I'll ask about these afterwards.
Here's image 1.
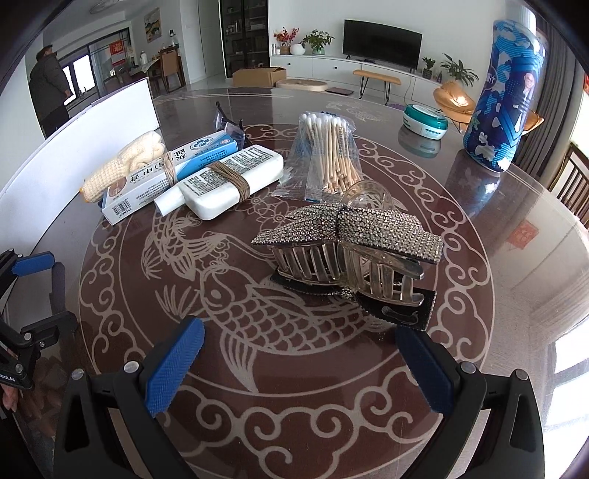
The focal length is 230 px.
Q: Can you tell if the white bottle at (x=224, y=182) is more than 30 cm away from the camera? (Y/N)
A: N
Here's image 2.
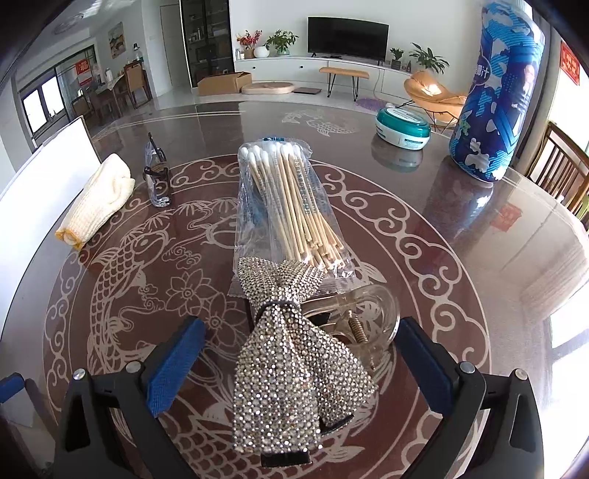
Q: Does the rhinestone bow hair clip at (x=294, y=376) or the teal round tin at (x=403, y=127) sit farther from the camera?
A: teal round tin
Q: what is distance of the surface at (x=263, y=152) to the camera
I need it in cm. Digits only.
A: 16.7
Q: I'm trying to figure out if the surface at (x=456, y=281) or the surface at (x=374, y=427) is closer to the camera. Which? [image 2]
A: surface at (x=374, y=427)
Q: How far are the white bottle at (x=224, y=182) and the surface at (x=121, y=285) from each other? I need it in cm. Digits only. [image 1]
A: 11.0
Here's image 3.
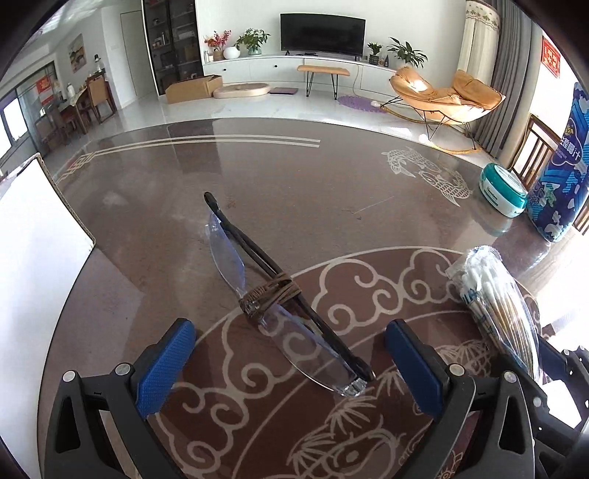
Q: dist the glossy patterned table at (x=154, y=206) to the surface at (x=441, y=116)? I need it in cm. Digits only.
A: 165.9
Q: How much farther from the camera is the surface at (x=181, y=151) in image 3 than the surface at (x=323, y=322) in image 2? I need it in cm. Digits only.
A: 11.1
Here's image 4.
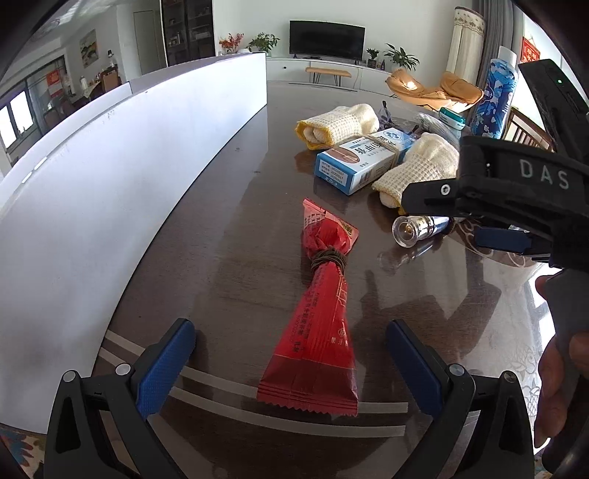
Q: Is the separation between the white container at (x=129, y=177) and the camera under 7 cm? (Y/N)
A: N
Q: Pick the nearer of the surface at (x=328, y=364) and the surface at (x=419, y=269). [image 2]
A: surface at (x=328, y=364)
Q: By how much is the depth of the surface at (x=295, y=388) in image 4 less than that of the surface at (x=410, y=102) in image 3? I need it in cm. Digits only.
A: 104.6
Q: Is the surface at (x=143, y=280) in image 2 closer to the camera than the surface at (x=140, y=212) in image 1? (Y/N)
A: Y
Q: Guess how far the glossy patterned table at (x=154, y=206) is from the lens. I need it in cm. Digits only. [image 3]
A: 17.2
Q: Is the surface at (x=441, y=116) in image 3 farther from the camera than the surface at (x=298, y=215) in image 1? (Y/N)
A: Y
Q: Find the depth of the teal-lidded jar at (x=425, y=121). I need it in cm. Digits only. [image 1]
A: 24.3
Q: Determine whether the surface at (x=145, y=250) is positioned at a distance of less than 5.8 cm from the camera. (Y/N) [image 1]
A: N
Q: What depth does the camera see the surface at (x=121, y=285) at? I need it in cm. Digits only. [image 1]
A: 12.5
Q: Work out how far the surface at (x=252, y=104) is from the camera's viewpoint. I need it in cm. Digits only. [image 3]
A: 167.9
